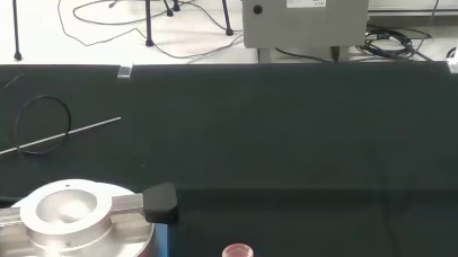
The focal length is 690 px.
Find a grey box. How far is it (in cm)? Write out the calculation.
Position in the image: (305, 0)
Endpoints: (243, 2), (368, 2)
Span in pixels = 368 − 243 = 125 px
Real span ≈ 42.0 cm
Distance = focal length × real span / span in pixels = 690 × 42.0 / 125 = 231.8 cm
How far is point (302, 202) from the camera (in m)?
0.797
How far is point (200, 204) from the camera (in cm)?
79.0
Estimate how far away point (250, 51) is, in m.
2.613
